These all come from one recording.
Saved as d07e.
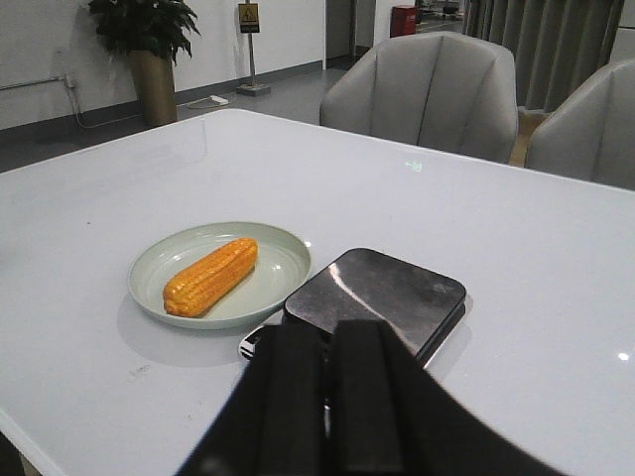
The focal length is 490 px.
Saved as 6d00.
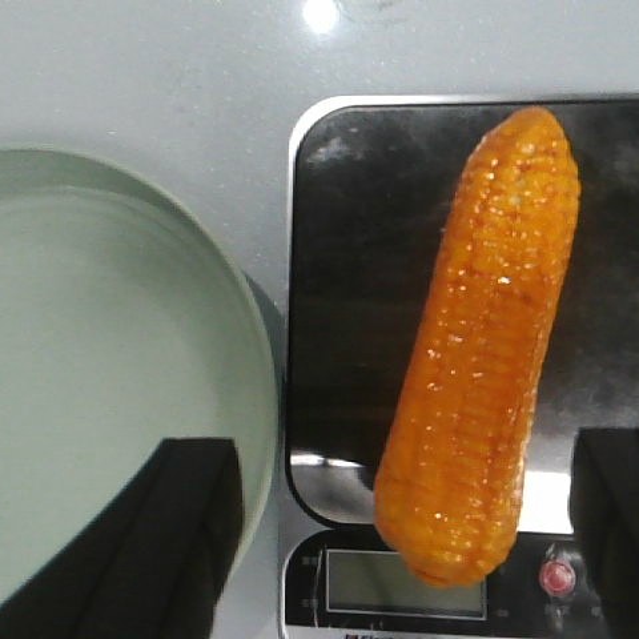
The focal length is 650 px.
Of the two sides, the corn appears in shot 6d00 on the right.
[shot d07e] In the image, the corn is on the left.
